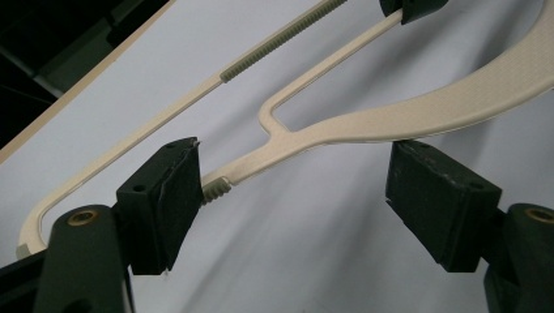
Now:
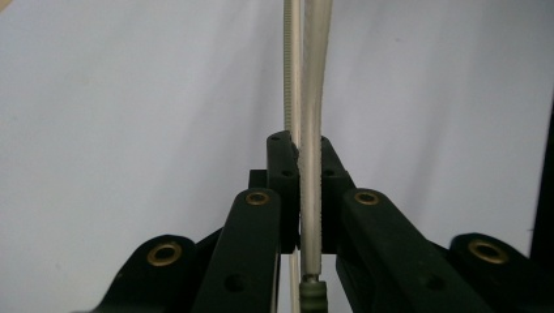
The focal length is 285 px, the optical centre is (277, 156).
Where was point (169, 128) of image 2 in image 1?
[207, 121]
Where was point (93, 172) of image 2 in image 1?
[141, 160]
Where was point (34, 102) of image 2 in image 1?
[118, 111]
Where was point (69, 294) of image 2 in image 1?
hidden
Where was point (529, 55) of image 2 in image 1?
out of view
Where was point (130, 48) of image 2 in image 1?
[192, 64]
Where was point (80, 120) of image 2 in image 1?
[143, 121]
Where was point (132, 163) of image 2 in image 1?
hidden
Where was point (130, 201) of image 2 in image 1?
hidden
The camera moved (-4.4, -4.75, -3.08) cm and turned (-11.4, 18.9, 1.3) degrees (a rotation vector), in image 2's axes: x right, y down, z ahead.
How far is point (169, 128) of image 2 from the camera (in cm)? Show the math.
Same point in image 1: (207, 121)
Lens distortion: small
With the camera's turn undone = (207, 121) rotated by (11.4, -18.9, -1.3) degrees = (85, 53)
Shift in x = 85 - 169 = -84 px
Pixels from centre = 85 - 277 = -192 px
Depth = (focal length * move right - pixels from centre * move ahead) / shift = (285 * (-4.4) - (-192) * (-3.08)) / (-84) = (-1254 - 591.36) / (-84) = -1845.36 / (-84) = 22.0 cm
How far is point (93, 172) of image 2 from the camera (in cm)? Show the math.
Same point in image 1: (141, 160)
Lens distortion: small
With the camera's turn undone = (141, 160) rotated by (11.4, -18.9, -1.3) degrees = (-7, 101)
Shift in x = -7 - 93 = -100 px
Pixels from centre = -7 - 277 = -284 px
Depth = (focal length * move right - pixels from centre * move ahead) / shift = (285 * (-4.4) - (-284) * (-3.08)) / (-100) = (-1254 - 874.72) / (-100) = -2128.72 / (-100) = 21.3 cm
